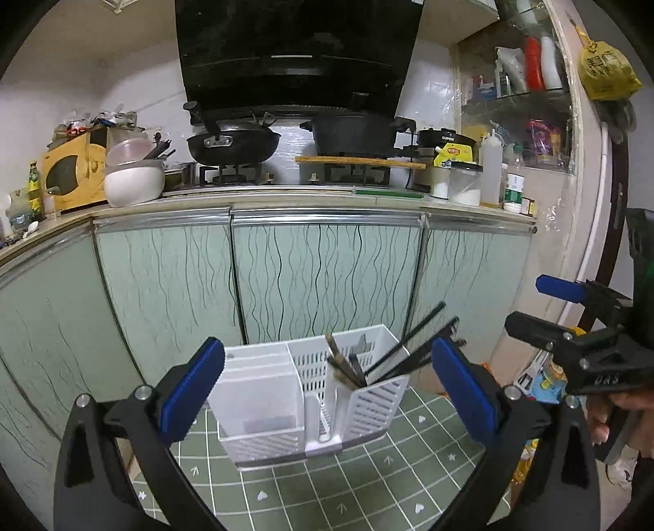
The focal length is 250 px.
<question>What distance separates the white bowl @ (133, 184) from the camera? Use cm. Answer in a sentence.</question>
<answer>Relative to the camera, the white bowl @ (133, 184) sits at a depth of 46.2 cm.</answer>
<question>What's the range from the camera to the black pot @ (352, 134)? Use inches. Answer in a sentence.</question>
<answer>Seen from the camera, the black pot @ (352, 134) lies at a depth of 26.9 in.</answer>
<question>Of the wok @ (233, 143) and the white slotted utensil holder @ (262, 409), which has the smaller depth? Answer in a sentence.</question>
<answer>Of the wok @ (233, 143) and the white slotted utensil holder @ (262, 409), the shallower in depth is the white slotted utensil holder.</answer>
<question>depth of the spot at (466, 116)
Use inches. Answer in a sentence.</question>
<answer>The range from the camera to the spot at (466, 116) is 35.8 in.</answer>
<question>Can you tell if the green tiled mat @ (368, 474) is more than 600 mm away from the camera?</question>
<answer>no</answer>
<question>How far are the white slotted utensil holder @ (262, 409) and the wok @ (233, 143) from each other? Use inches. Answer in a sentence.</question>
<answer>The distance separating the white slotted utensil holder @ (262, 409) and the wok @ (233, 143) is roughly 26.5 in.</answer>
